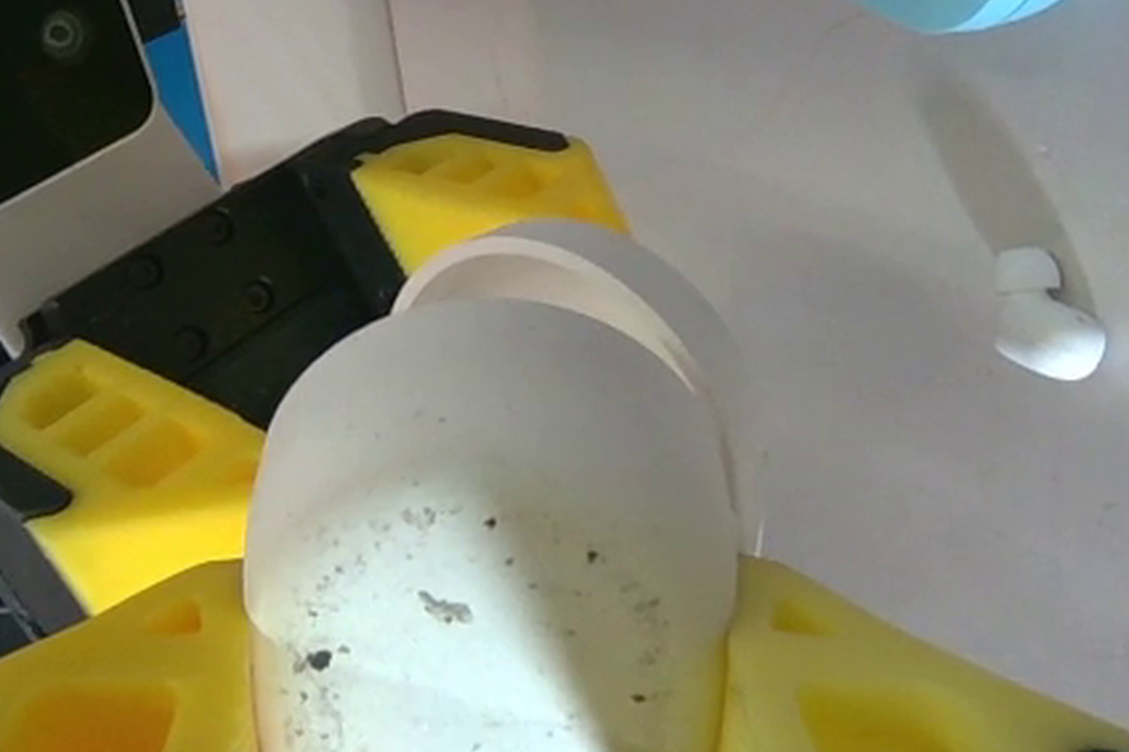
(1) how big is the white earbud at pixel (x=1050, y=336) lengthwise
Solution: Roughly 2.5 cm at its longest.
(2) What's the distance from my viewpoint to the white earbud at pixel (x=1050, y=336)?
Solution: 19.6 cm from the camera.
